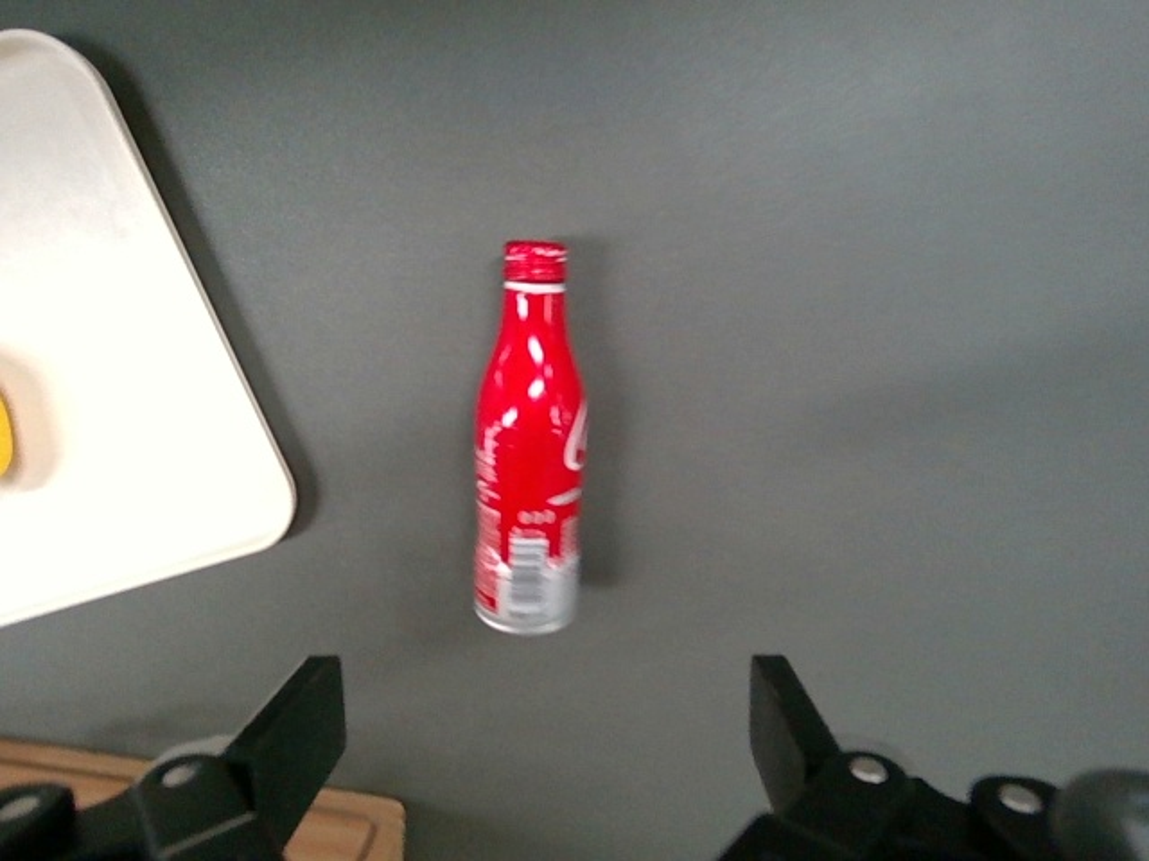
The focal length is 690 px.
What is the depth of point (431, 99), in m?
0.315
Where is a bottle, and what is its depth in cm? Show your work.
Location: (532, 404)
Opposite edges: (519, 634), (541, 241)
Span in pixels = sqrt((541 - 519)**2 + (634 - 241)**2) = 394 px
Physical span ~ 18.4 cm
Depth = focal length * physical span / span in pixels = 690 * 18.4 / 394 = 32.2 cm
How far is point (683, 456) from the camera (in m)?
0.357
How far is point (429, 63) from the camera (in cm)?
31.1
